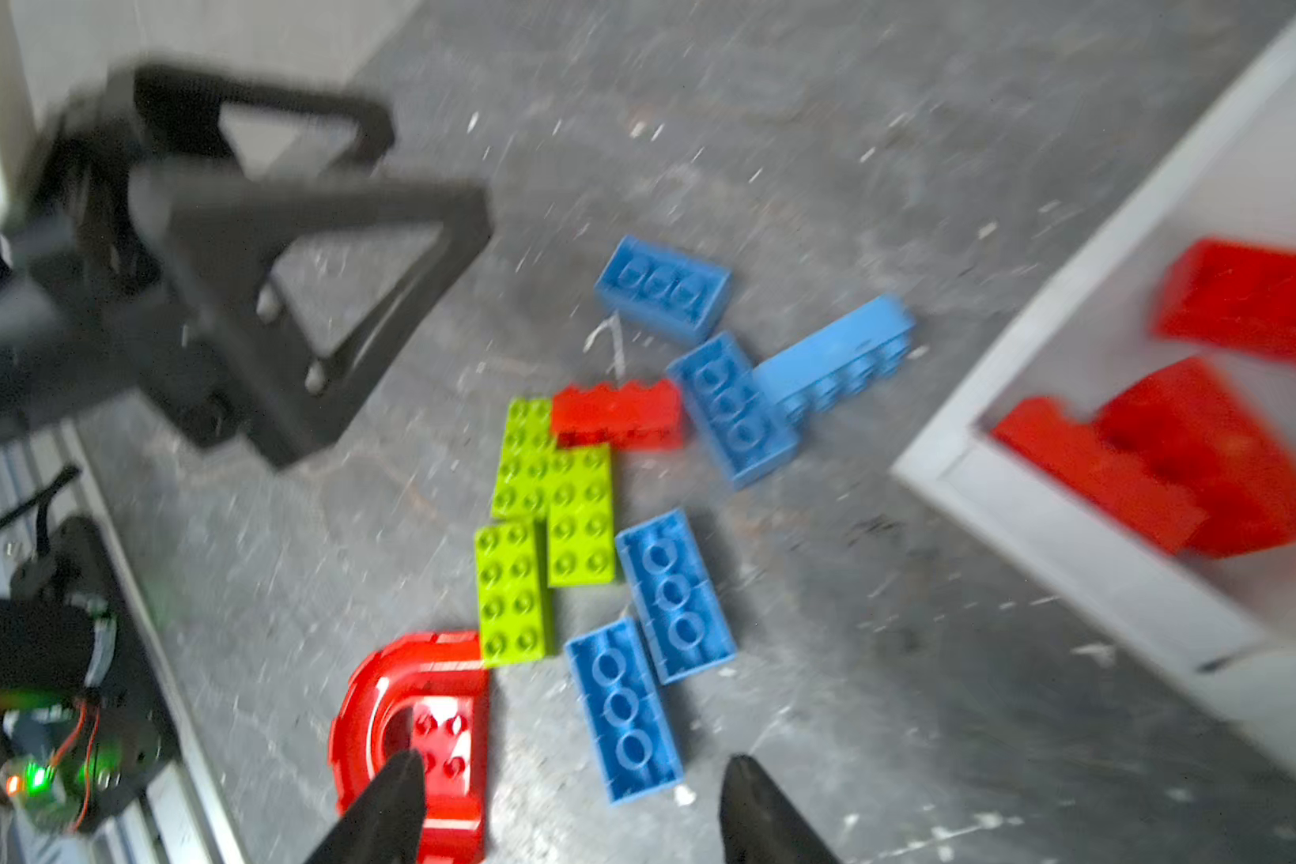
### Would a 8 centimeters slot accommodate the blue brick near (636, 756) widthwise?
yep

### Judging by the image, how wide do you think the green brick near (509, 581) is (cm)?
3.4 centimeters

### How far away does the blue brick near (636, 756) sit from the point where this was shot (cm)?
22.6 centimeters

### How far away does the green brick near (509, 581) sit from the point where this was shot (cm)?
26.1 centimeters

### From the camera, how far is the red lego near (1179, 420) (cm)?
18.6 centimeters

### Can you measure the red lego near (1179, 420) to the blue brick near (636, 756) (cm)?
23.1 centimeters

